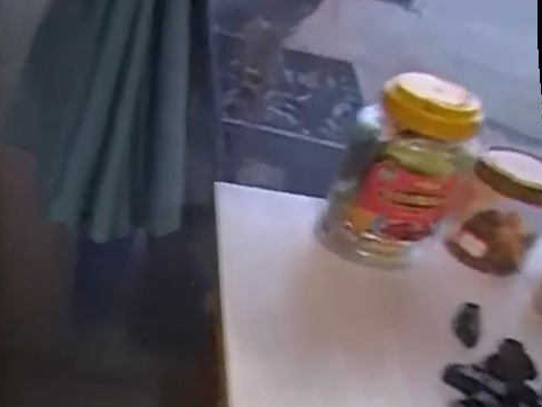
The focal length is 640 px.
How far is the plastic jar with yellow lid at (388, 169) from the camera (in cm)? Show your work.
Edges: (440, 77), (367, 266)
Actual size ≈ 19.0 cm
Apparent size = √((440 - 367)² + (266 - 77)²) = 203 px
Depth = focal length × actual size / apparent size = 640 × 19.0 / 203 = 59.9 cm
